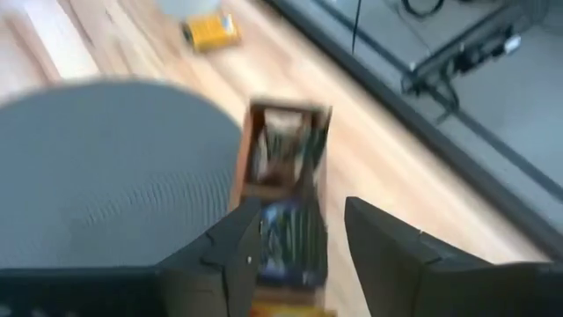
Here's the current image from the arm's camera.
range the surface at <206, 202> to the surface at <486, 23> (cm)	131.0
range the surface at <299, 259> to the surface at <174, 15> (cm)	37.7
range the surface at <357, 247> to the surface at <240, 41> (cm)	36.0
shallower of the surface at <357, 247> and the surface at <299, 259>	surface at <357, 247>
